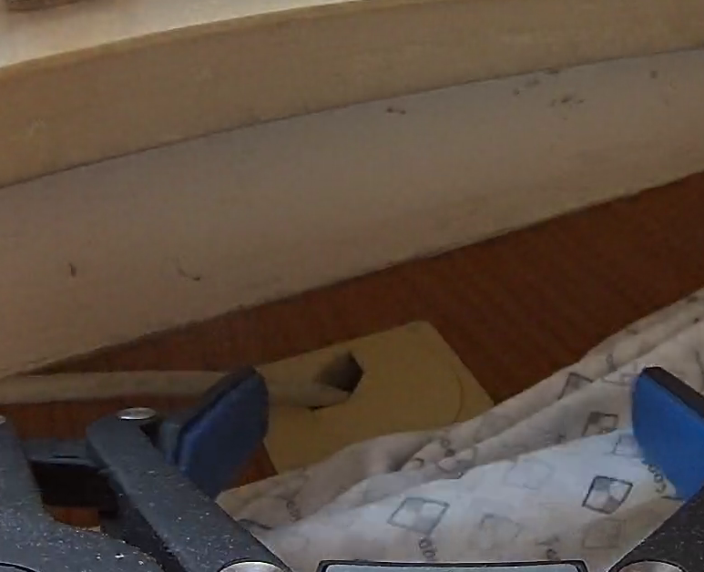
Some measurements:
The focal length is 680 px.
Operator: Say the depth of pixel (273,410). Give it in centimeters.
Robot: 20.4 centimeters
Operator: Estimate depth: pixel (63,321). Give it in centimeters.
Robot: 21.3 centimeters
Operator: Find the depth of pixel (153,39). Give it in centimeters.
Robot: 14.5 centimeters
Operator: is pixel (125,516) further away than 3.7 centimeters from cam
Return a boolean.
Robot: true
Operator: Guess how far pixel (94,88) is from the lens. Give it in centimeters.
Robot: 14.4 centimeters
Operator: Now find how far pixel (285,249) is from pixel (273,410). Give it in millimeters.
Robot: 60 millimeters
